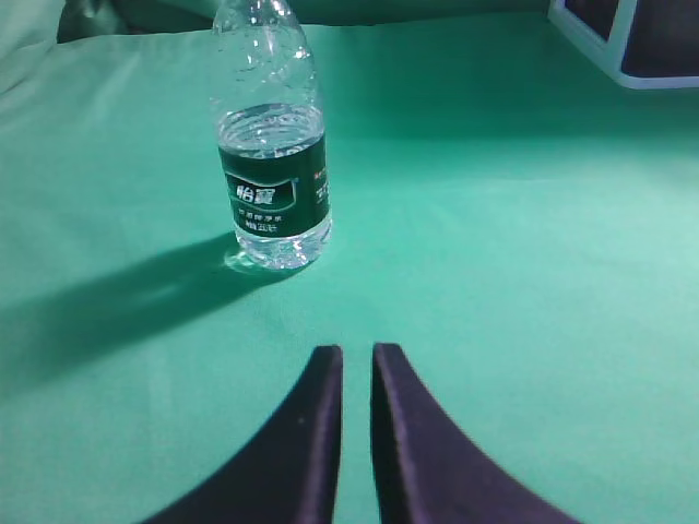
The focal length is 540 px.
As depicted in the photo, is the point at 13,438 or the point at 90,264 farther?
the point at 90,264

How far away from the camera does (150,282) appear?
329 mm

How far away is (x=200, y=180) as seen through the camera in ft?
1.37

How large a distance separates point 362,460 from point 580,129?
346mm

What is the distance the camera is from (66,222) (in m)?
0.38

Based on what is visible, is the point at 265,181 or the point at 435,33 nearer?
the point at 265,181

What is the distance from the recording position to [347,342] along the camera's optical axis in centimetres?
28.6

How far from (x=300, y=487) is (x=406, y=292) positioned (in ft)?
0.82

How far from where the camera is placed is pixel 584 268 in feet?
1.06

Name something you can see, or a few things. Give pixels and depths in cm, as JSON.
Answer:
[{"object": "dark green label", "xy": [271, 164], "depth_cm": 27.7}]

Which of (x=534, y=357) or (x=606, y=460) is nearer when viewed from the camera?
(x=606, y=460)

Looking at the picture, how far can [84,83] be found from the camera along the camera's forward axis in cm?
57.0

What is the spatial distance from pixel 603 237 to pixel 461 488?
0.32m

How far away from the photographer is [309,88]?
0.909 ft

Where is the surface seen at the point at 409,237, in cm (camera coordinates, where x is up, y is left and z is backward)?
(0.5, -3.9, -35.2)

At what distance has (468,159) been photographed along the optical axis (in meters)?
0.42

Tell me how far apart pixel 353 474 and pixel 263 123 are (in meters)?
0.17

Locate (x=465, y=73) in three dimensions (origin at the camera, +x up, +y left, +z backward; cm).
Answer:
(17.5, -11.9, -55.1)
